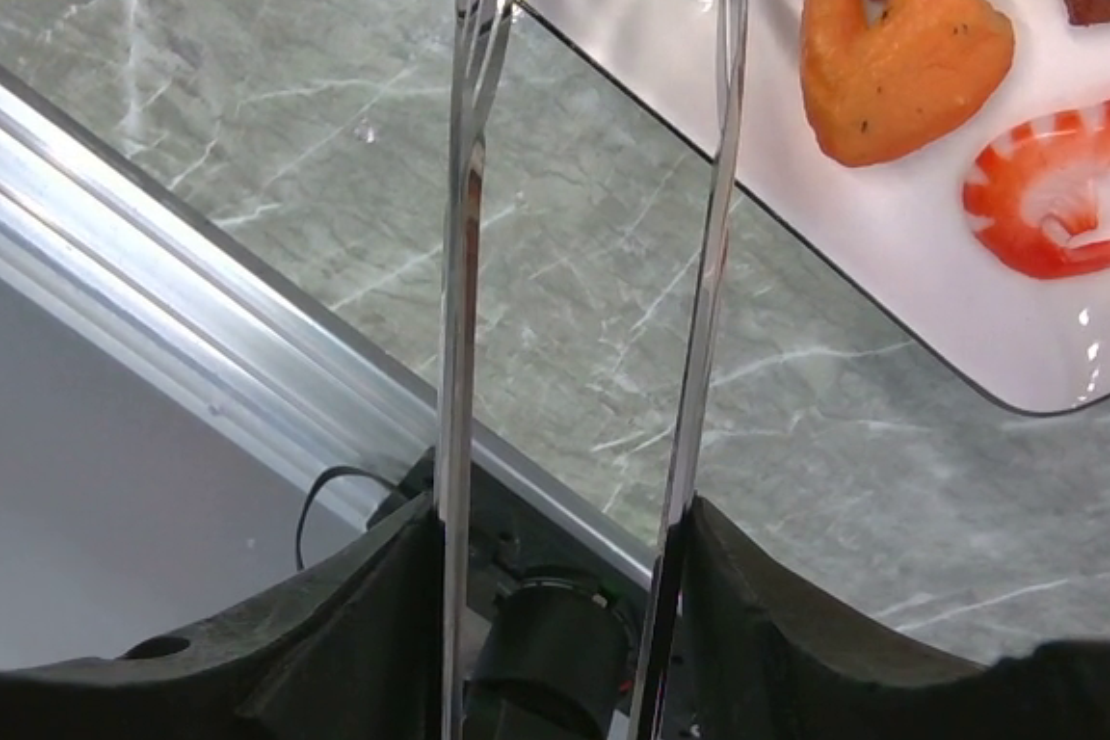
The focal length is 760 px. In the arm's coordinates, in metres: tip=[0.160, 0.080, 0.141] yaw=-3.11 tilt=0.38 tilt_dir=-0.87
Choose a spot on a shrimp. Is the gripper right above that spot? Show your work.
Shrimp: pixel (1030, 185)
Spot straight below the gripper: (670, 258)
Error right in the image ≈ 0.098 m
Error up in the image ≈ 0.037 m
Image right, in the arm's axes = (cos(yaw), sin(yaw)) = (cos(-3.11), sin(-3.11)) = (-1.000, -0.032)
Image up, in the arm's axes = (-sin(yaw), cos(yaw)) = (0.032, -1.000)
Move = error right × image right + error up × image up = 0.098 × (-1.000, -0.032) + 0.037 × (0.032, -1.000) = (-0.097, -0.040) m
Goal = tip + move = (0.160, 0.080) + (-0.097, -0.040) = (0.063, 0.040) m
Distance to move = √((-0.097)² + (-0.040)²) = 0.105 m
Lined up (within 0.02 m)? 0.105 ≥ 0.02, so no
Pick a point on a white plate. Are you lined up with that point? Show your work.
White plate: pixel (1057, 345)
Spot straight below the gripper: (670, 258)
Error right in the image ≈ 0.118 m
Error up in the image ≈ -0.008 m
Image right, in the arm's axes = (cos(yaw), sin(yaw)) = (cos(-3.11), sin(-3.11)) = (-1.000, -0.032)
Image up, in the arm's axes = (-sin(yaw), cos(yaw)) = (0.032, -1.000)
Move = error right × image right + error up × image up = 0.118 × (-1.000, -0.032) + (-0.008) × (0.032, -1.000) = (-0.118, 0.004) m
Goal = tip + move = (0.160, 0.080) + (-0.118, 0.004) = (0.042, 0.084) m
Distance to move = √((-0.118)² + 0.004²) = 0.118 m
Lined up (within 0.02 m)? 0.118 ≥ 0.02, so no
